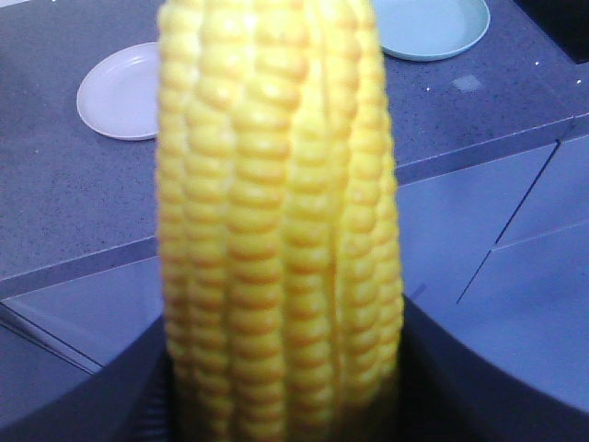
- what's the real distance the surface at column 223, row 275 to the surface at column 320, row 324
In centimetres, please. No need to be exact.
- Around 2 centimetres
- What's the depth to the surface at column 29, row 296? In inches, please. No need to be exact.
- Around 23 inches
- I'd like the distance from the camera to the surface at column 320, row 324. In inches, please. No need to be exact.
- Around 3 inches
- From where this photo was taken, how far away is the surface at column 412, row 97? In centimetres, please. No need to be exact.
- Around 65 centimetres
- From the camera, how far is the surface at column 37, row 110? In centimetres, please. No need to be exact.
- Around 70 centimetres
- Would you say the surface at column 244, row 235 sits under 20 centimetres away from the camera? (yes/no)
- Yes
